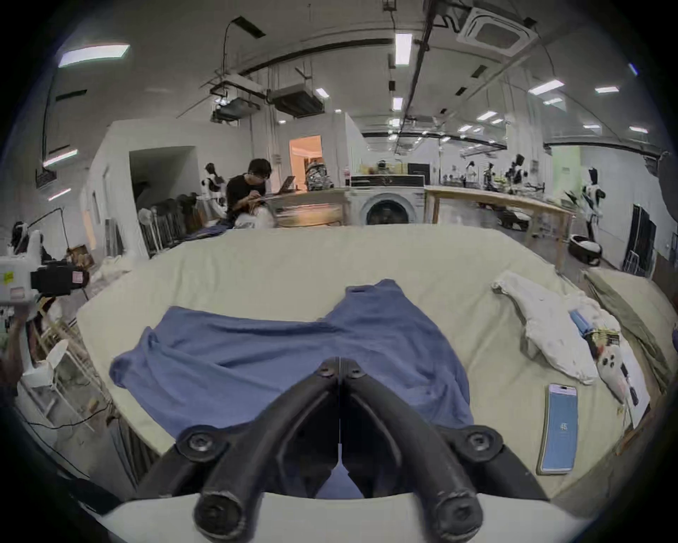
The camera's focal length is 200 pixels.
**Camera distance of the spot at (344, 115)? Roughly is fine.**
It's roughly 5.1 metres from the lens.

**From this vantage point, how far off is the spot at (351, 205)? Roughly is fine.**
Maybe 1.6 metres.

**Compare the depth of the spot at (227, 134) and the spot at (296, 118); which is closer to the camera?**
Should be the spot at (227, 134).

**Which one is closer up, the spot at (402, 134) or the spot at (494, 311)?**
Looks like the spot at (494, 311).

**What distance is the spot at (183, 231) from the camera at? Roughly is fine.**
4.2 metres from the camera.

